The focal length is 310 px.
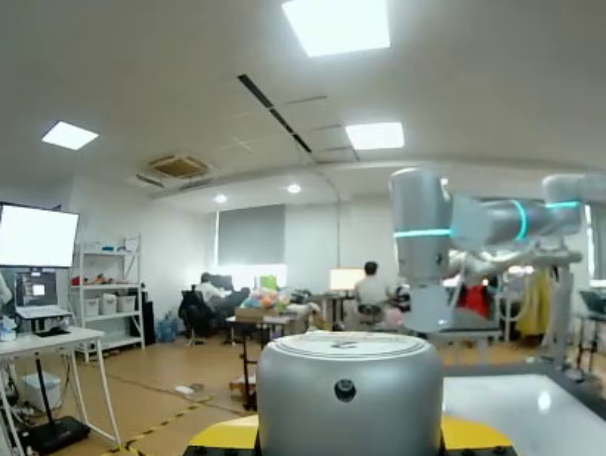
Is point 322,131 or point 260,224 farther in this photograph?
point 260,224

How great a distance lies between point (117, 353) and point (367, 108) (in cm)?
436.3

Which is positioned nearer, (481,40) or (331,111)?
(481,40)

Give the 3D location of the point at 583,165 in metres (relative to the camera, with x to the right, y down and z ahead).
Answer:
(3.798, -1.133, 3.038)

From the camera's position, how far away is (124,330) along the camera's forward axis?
416.8 cm

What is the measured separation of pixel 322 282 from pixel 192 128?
3.151 metres

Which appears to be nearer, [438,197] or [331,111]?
[438,197]

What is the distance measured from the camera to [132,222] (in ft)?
15.298

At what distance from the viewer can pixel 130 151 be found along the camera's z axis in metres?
3.442

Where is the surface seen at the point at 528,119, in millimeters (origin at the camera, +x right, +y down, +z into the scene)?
(2207, -1254, 2480)

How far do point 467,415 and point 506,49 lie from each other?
2.374 metres

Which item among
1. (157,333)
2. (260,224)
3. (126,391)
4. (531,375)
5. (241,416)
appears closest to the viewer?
(531,375)

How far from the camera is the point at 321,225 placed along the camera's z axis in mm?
5228

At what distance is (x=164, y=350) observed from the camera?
4035 mm

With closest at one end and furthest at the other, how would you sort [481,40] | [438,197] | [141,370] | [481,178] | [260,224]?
[438,197] < [481,40] < [141,370] < [481,178] < [260,224]

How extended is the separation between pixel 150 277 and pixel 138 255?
0.565m

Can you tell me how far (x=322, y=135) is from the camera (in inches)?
137.50

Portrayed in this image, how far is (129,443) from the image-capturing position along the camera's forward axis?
1434 mm

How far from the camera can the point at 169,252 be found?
530.5 cm

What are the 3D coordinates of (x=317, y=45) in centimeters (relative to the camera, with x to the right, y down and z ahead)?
(4.0, -127.3, 190.5)

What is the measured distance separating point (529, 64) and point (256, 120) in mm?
2561

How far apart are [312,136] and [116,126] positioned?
2219mm

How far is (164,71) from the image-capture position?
6.947ft
